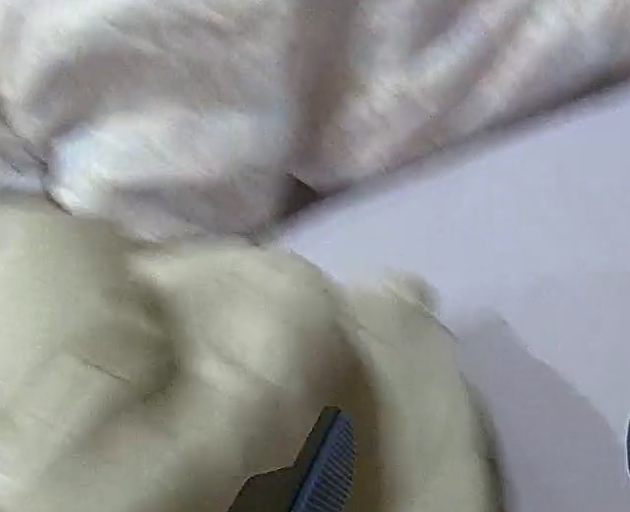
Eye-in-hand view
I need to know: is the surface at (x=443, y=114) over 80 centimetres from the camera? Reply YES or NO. NO
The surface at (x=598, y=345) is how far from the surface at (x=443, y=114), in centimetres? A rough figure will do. Best guess: 22 centimetres.
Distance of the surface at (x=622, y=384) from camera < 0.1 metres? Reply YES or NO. NO
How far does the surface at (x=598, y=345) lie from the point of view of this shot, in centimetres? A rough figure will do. 29 centimetres or so.
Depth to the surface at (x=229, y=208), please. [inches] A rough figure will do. Estimated at 19 inches.
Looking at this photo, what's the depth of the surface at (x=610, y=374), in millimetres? The depth is 278 millimetres.
